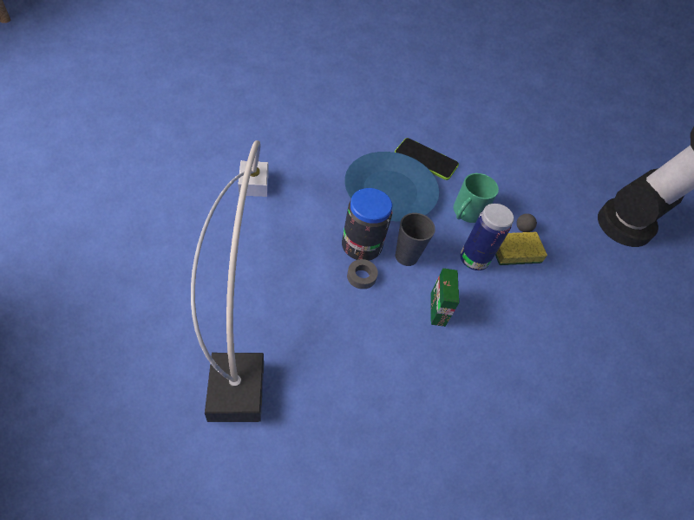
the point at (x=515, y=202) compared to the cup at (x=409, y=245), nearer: cup at (x=409, y=245)
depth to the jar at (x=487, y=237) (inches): 39
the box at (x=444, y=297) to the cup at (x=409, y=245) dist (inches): 5
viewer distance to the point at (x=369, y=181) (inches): 47
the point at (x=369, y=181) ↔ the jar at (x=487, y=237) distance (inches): 13
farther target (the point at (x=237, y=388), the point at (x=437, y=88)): point at (x=437, y=88)
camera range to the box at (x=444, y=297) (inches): 36
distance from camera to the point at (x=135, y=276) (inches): 38
